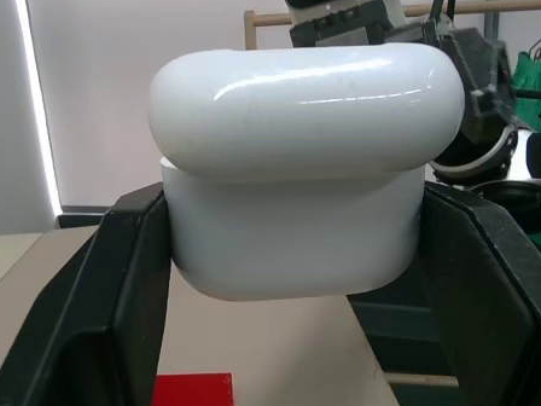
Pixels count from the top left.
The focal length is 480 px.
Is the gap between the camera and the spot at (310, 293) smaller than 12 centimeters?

Yes.

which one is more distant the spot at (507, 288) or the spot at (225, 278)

The spot at (225, 278).

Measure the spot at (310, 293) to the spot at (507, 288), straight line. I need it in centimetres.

About 3.9 centimeters.

